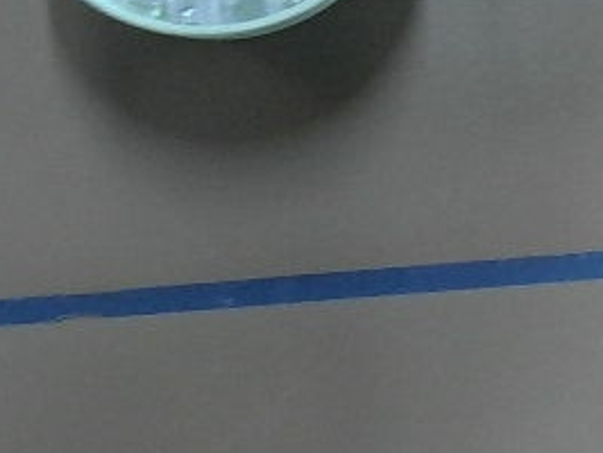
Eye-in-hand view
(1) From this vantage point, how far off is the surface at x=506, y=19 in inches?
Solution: 14.7
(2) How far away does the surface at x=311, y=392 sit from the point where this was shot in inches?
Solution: 14.7
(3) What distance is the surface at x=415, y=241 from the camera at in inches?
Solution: 14.7
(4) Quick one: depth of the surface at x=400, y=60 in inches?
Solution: 14.9
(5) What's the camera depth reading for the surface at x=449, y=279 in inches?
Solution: 14.6
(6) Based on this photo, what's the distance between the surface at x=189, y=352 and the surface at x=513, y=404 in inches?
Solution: 4.6
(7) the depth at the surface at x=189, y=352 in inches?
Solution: 15.0
